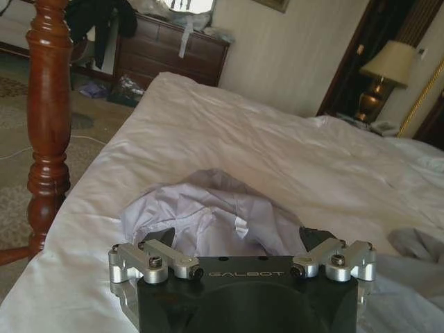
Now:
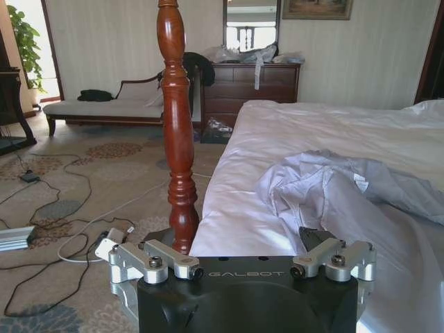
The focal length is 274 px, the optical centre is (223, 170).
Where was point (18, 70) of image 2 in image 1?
out of view
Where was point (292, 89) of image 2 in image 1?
[217, 68]
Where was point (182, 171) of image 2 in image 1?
[49, 155]
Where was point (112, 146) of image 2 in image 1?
out of view
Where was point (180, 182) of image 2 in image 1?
[45, 168]
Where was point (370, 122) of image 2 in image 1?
[277, 129]
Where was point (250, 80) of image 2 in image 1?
[176, 45]
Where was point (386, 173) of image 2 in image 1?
[269, 216]
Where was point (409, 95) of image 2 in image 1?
[316, 103]
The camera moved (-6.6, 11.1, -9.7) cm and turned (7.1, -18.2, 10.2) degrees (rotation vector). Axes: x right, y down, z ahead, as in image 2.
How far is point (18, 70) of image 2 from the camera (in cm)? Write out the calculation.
Same point in image 1: out of view, so can't triangulate
Estimated depth ≈ 288.6 cm
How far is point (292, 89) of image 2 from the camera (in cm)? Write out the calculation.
Same point in image 1: (217, 68)
Lens distortion: small
With the camera's turn undone = (217, 68) rotated by (-7.1, 18.2, -10.2) degrees = (289, 97)
Parallax in y = 97 - 89 = 8 px, too small to triangulate
Estimated depth ≈ 323.0 cm
